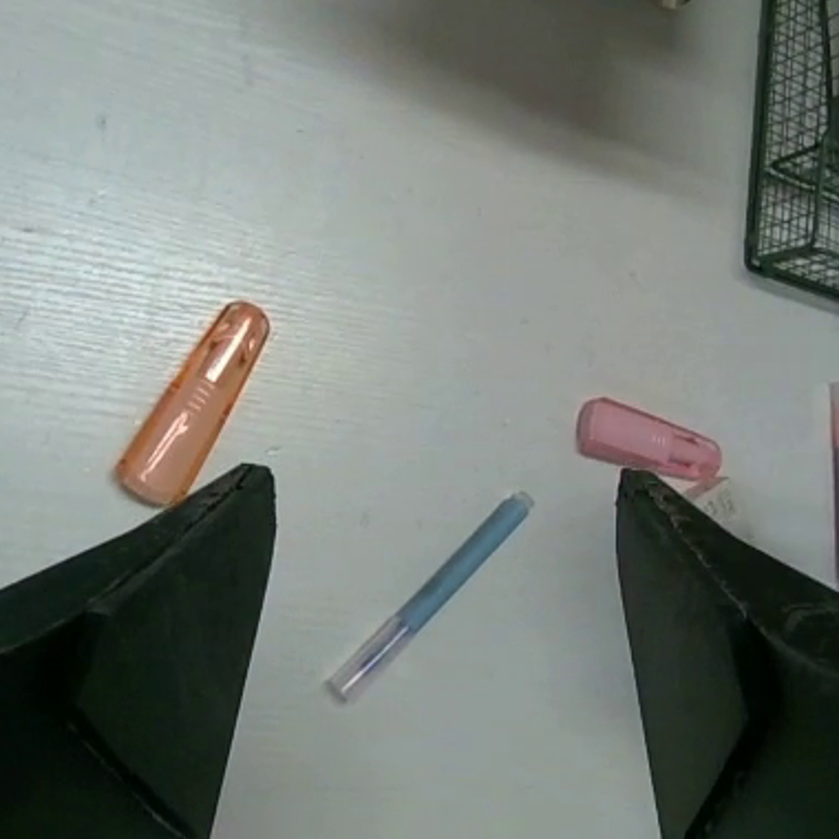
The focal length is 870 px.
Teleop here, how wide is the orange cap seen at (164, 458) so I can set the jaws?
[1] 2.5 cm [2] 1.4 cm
[1] 2.5 cm
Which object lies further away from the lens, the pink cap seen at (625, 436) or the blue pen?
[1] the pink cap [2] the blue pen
[1] the pink cap
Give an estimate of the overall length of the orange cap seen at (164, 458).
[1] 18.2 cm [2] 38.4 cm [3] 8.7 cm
[3] 8.7 cm
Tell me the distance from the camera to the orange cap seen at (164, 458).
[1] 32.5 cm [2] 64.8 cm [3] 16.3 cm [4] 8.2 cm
[1] 32.5 cm
